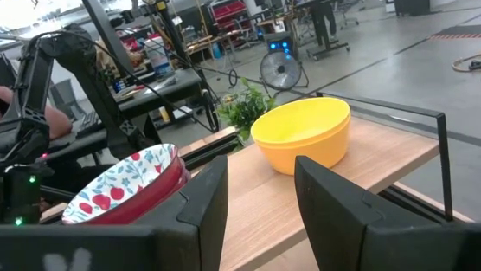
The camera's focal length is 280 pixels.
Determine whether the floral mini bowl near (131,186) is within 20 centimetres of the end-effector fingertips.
No

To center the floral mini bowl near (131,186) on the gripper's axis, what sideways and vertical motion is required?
Left by 13.2 centimetres, then down by 13.6 centimetres

